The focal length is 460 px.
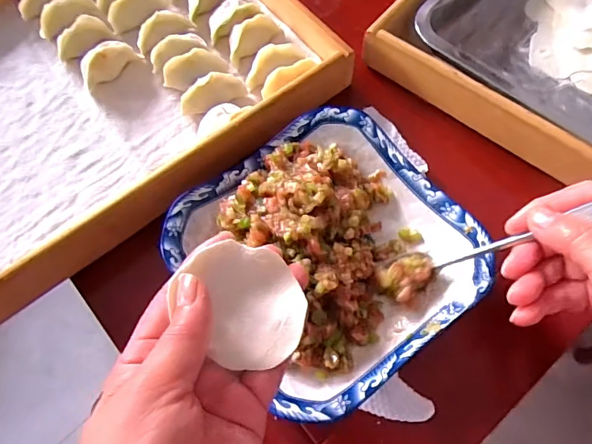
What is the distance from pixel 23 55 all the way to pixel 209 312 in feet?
1.168

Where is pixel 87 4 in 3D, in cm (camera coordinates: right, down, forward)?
(-19.3, -20.2, 42.4)

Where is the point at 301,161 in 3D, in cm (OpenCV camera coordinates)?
(0.4, -4.5, 33.9)

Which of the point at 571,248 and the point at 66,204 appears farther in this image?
the point at 66,204

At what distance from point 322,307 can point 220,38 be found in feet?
0.880

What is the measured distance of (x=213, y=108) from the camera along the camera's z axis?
37.3 cm

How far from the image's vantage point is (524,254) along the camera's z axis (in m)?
0.269

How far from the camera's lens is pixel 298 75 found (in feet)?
1.215

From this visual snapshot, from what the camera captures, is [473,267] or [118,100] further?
[118,100]

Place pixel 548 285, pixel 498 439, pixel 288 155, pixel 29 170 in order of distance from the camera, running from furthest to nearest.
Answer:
pixel 498 439 > pixel 29 170 > pixel 288 155 > pixel 548 285

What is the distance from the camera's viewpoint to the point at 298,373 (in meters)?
0.289

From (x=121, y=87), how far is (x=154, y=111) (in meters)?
0.042

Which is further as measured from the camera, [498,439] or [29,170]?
[498,439]

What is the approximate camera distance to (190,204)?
333mm

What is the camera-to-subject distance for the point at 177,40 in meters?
0.393

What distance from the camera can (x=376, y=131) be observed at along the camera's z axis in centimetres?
34.6

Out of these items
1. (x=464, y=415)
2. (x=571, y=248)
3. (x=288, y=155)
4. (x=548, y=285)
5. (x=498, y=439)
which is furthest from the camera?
(x=498, y=439)

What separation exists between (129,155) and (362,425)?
276 millimetres

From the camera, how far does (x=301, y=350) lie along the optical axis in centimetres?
28.1

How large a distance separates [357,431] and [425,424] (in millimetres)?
44

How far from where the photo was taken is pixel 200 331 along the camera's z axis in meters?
0.211

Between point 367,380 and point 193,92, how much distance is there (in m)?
0.260

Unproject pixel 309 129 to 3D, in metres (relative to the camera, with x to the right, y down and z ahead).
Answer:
(0.010, -0.071, 0.351)
